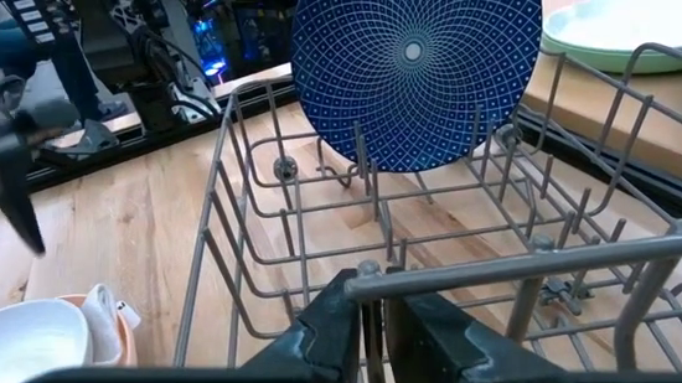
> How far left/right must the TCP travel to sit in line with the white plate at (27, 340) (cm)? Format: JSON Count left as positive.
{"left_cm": 22.2}
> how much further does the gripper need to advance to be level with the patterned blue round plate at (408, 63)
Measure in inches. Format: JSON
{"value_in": 10.6}
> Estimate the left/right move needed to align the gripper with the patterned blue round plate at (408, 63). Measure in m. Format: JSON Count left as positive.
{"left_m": -0.055}
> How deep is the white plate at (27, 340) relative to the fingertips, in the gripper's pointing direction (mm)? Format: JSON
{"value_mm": 134}
